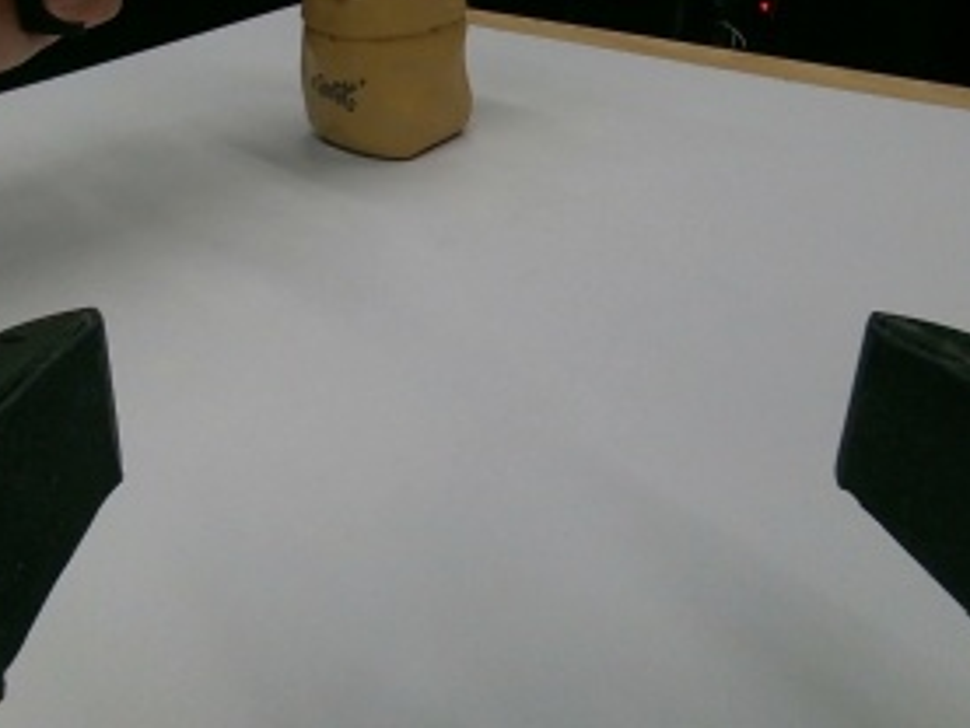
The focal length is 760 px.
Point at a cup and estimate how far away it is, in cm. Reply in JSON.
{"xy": [386, 89], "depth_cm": 34.2}
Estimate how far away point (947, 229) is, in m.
0.271
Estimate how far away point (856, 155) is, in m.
0.325
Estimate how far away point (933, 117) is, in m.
0.351
